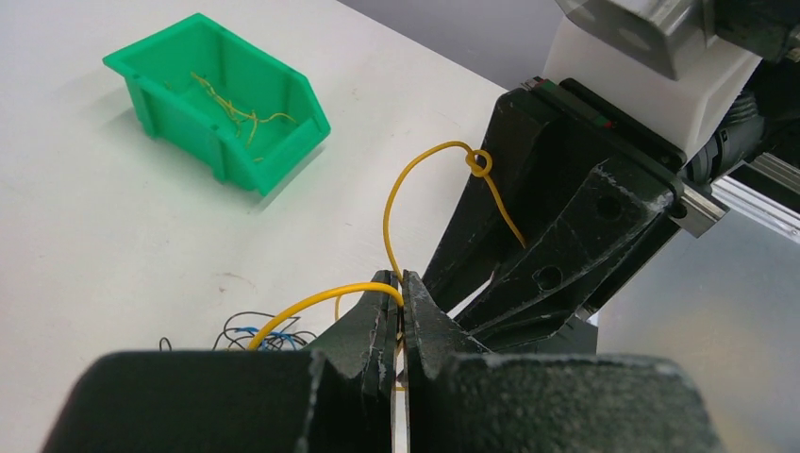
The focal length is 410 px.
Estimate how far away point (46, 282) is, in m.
0.329
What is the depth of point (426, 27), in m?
0.701
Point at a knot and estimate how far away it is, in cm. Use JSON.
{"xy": [481, 172], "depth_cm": 15.9}
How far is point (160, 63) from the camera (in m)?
0.415
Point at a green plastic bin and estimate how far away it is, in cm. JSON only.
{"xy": [192, 68], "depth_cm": 45.2}
